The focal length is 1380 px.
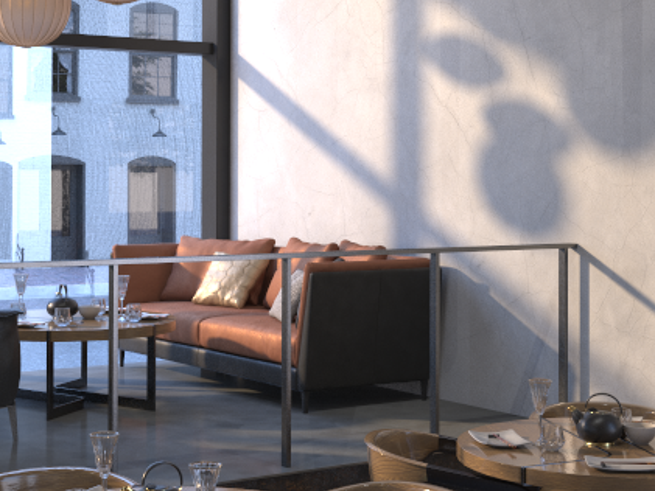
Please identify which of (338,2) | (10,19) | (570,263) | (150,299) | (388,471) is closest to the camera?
(388,471)

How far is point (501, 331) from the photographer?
6.87m

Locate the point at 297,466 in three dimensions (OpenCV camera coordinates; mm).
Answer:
(-119, 881, 5571)

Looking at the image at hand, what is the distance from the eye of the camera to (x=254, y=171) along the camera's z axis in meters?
8.73

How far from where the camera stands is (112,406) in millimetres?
5101

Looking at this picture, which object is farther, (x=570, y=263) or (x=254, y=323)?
(x=254, y=323)

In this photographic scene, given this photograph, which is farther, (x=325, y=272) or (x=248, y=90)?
(x=248, y=90)

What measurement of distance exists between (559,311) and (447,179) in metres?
1.09

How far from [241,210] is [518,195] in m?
2.60

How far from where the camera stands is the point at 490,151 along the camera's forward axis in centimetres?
689

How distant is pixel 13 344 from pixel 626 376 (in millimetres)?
2706

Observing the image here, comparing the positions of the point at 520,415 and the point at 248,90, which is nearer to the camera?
the point at 520,415

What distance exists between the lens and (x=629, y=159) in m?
6.14

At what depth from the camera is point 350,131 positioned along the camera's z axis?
7.87 meters

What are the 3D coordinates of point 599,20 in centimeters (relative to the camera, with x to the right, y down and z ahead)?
(124, -103, 626)

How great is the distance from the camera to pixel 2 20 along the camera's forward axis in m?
7.02

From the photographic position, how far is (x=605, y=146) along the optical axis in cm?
626

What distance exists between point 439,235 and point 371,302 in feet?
1.99

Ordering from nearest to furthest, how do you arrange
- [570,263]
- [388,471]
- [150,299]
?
[388,471] < [570,263] < [150,299]

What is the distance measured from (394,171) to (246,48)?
1.74 m

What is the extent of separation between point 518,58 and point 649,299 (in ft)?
4.57

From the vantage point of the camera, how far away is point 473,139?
7.00 m

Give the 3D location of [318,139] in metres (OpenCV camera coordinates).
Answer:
(-0.06, -0.63, 8.14)
